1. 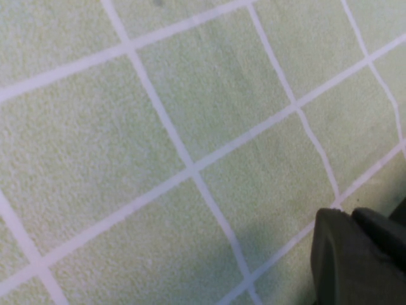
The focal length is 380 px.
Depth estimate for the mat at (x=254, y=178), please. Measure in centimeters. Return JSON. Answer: {"result_cm": 12.3}
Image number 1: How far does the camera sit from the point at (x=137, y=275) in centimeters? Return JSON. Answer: {"result_cm": 10.2}
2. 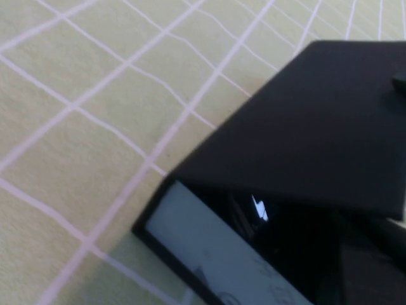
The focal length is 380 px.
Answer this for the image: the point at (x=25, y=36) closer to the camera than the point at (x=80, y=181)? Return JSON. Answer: {"result": false}
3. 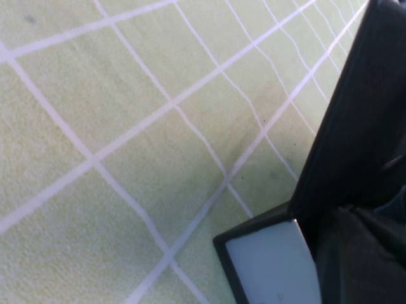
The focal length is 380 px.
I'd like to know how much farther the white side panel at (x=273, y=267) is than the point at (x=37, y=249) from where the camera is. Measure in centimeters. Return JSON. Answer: {"result_cm": 2.1}
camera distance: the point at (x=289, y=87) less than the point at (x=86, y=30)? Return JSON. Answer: {"result": false}
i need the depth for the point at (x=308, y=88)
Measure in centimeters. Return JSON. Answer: {"result_cm": 25.5}
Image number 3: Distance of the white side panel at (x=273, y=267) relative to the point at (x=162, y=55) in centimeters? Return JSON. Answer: {"result_cm": 9.7}
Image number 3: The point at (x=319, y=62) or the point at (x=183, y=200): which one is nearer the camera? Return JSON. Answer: {"result": "point at (x=183, y=200)"}
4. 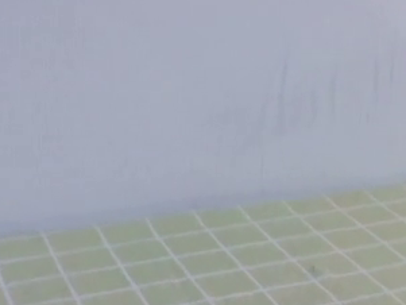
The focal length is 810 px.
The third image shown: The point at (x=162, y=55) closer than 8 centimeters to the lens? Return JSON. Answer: {"result": false}
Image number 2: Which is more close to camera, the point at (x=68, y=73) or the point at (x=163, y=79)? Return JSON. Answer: {"result": "point at (x=68, y=73)"}
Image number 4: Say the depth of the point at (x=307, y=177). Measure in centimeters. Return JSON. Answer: {"result_cm": 82.1}
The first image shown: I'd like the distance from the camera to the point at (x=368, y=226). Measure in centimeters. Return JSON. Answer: {"result_cm": 9.9}
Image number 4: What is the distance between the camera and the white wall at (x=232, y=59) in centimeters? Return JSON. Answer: {"result_cm": 74.6}
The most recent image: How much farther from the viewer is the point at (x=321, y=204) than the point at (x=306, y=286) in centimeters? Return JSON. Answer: {"result_cm": 16.1}
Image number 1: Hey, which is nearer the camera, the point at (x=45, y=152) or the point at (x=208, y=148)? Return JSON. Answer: {"result": "point at (x=45, y=152)"}
